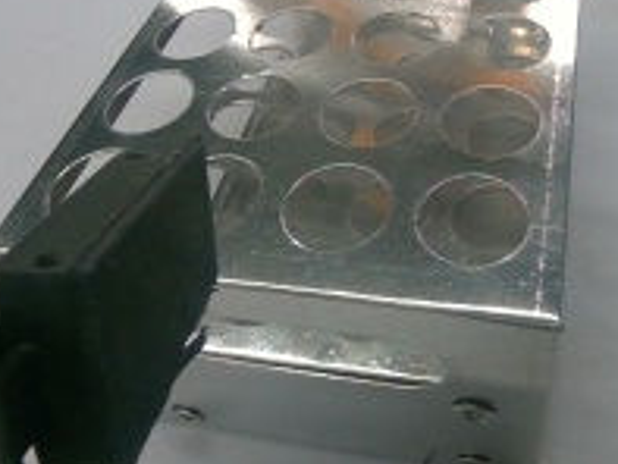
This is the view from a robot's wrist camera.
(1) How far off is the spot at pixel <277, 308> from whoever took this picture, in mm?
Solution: Roughly 126 millimetres from the viewpoint.
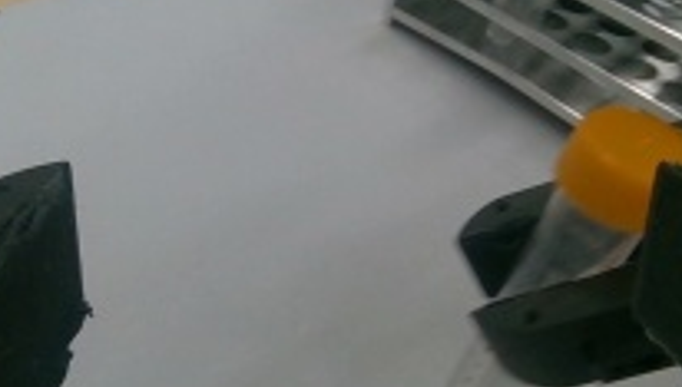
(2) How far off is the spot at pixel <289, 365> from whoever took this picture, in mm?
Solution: Roughly 248 millimetres from the viewpoint.
